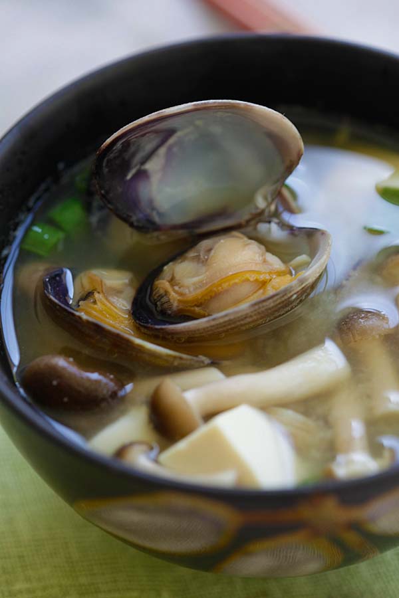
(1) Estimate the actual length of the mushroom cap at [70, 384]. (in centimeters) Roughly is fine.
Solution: It's 2 cm long.
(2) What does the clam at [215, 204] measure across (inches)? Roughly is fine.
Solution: roughly 2 in
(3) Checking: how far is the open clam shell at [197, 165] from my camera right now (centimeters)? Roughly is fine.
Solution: I'd say 24 cm.
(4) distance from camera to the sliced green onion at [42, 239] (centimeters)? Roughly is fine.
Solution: 24 cm, roughly.
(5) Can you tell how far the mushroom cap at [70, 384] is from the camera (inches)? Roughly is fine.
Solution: About 8 in from the camera.
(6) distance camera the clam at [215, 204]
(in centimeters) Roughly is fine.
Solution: Maybe 24 cm.
